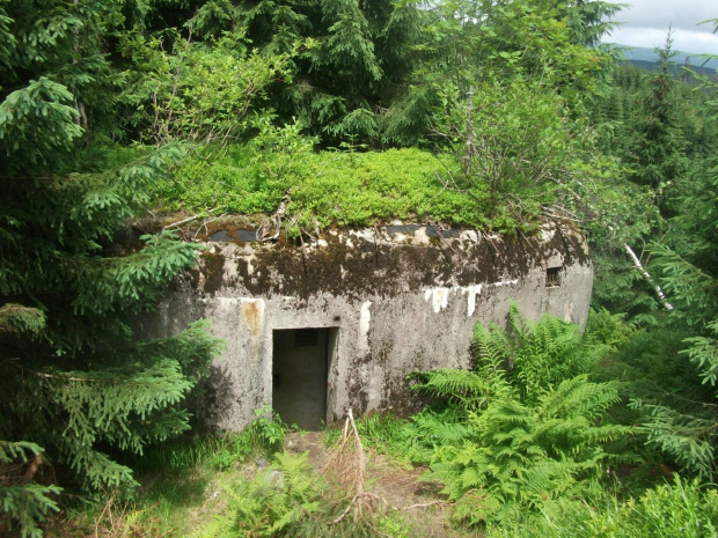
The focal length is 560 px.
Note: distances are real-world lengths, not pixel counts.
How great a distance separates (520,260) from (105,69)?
585 cm

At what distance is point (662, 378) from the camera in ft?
23.4

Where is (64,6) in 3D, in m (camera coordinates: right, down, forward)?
(-2.84, -2.53, 5.36)

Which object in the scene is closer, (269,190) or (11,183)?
(11,183)

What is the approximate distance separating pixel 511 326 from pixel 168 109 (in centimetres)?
618

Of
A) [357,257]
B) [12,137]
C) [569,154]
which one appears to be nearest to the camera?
[12,137]

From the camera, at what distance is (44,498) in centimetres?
438

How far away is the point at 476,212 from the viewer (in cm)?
793

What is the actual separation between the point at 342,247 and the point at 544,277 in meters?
3.32

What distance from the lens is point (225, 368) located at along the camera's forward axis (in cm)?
675

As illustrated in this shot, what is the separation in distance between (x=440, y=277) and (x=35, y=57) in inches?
199

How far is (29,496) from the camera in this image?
4.38m

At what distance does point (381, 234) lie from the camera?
730 centimetres

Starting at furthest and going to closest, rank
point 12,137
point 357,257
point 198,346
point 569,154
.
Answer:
point 569,154 → point 357,257 → point 198,346 → point 12,137

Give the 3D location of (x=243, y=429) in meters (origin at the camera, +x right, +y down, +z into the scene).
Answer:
(-1.43, 2.00, 6.93)

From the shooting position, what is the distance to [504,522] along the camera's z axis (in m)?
5.79

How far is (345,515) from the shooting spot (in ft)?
16.5

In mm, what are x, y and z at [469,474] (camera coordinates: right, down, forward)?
(1236, 2303, 6219)

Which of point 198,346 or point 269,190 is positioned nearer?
point 198,346

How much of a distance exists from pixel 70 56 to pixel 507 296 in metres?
6.10

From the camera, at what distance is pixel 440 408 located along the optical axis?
25.5 ft

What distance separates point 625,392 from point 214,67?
7428mm

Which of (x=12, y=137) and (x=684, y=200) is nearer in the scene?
(x=12, y=137)
